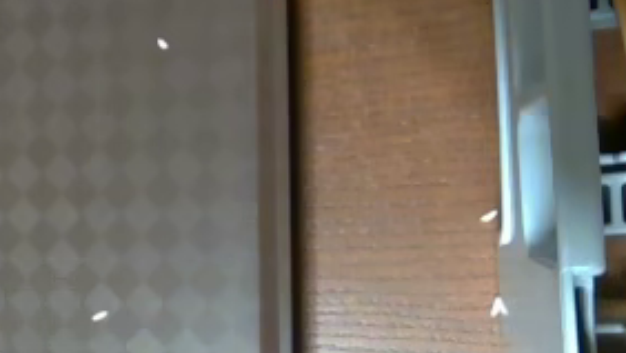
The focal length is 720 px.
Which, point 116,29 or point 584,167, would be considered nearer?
point 584,167

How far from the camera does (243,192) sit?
10.67 inches

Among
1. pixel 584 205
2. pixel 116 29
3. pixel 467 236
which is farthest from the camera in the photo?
pixel 116 29

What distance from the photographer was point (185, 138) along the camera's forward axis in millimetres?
275

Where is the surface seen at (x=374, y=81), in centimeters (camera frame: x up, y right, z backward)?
(3.4, 2.1, -26.8)

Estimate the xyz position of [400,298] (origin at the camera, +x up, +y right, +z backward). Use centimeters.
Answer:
(-4.4, 3.1, -26.4)

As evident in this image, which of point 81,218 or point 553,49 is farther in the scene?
point 81,218

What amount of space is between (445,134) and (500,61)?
0.032m

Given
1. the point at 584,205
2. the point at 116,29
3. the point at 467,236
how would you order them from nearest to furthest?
the point at 584,205, the point at 467,236, the point at 116,29

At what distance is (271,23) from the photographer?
27.1 centimetres

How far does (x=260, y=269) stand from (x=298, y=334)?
2.8 cm

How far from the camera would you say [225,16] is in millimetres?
274

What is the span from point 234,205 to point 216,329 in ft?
0.158

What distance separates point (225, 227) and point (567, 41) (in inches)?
5.87

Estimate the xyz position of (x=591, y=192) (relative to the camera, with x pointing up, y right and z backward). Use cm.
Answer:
(-0.4, 5.7, -15.8)

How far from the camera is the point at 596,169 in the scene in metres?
0.158

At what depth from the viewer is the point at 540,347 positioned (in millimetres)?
189

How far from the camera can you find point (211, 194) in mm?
273

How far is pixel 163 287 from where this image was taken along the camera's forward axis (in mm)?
275

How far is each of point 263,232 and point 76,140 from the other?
85 mm

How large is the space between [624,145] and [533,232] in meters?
0.071

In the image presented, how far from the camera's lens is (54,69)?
11.26 inches

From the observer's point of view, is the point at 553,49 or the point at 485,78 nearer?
the point at 553,49
